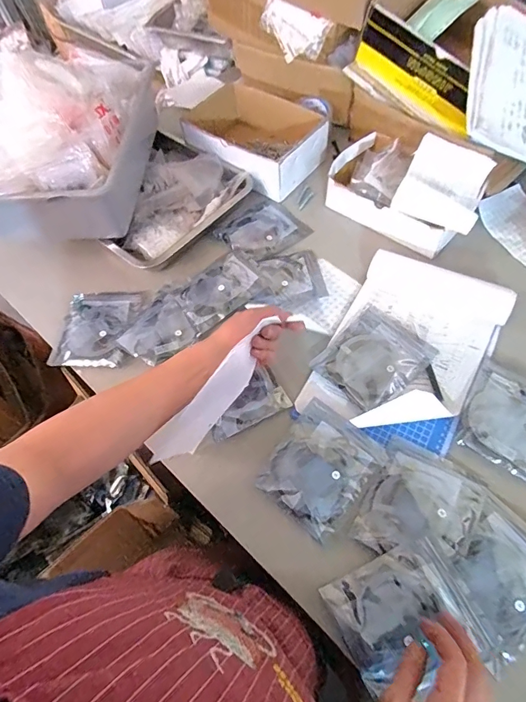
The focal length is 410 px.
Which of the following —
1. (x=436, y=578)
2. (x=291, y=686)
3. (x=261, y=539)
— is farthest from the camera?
(x=261, y=539)

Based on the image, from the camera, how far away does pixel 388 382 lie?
589 mm

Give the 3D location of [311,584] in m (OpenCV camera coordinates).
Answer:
(0.057, 0.278, 0.485)

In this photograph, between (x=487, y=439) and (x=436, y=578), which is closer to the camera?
(x=436, y=578)

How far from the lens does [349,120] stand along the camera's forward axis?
33.91 inches

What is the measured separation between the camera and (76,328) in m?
0.69

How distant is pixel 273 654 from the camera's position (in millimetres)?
313

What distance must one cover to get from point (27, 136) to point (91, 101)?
14.2cm

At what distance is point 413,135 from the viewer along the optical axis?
2.406 feet

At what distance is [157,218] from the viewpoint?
771 millimetres

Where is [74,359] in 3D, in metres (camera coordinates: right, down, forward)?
(-0.300, 0.013, 0.650)

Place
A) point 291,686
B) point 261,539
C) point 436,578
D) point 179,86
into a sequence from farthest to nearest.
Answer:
point 179,86, point 261,539, point 436,578, point 291,686

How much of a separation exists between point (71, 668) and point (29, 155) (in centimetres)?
64.8

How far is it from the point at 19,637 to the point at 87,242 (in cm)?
69.6

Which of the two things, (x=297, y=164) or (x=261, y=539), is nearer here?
(x=261, y=539)

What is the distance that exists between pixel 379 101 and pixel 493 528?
770 mm

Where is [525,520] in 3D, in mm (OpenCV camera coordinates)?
(322, 208, 501)

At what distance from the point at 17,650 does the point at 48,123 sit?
65.7 centimetres

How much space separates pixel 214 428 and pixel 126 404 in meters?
0.17

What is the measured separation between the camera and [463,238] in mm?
740

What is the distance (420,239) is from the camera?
2.275 feet

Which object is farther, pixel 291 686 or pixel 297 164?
pixel 297 164

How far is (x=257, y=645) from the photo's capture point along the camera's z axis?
1.021 ft
